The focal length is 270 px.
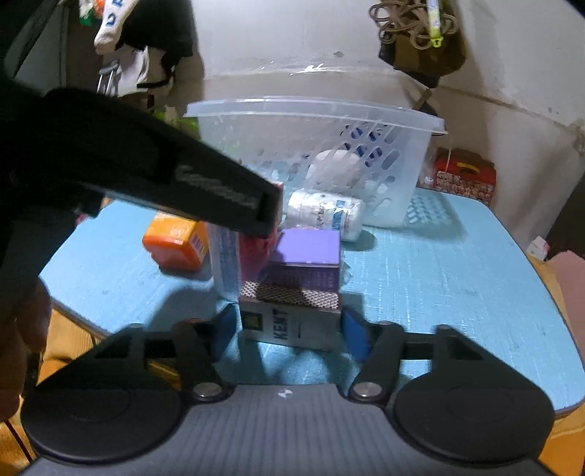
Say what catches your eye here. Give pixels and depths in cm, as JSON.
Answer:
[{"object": "grey KENT box", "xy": [292, 318], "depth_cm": 14.6}]

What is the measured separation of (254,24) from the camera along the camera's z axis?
2.831 feet

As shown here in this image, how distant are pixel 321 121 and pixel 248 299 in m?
0.177

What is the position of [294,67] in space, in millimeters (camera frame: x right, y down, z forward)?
(16, -715, 928)

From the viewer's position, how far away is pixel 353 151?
0.816ft

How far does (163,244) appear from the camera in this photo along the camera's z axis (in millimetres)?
194

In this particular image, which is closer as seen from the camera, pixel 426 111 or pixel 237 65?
pixel 426 111

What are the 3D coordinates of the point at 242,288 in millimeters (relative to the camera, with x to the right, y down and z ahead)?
(-26, 24, 148)

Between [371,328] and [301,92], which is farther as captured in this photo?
[301,92]

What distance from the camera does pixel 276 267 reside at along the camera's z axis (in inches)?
5.81

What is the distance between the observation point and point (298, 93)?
98.0cm

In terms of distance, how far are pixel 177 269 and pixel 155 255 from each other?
0.023 m

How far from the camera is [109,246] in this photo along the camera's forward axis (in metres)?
0.250

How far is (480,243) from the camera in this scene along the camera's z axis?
27.1cm

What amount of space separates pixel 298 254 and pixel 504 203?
117.5cm

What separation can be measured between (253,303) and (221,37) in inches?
50.01

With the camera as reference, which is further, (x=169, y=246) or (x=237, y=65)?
(x=237, y=65)

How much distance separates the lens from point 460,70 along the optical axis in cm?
71.1
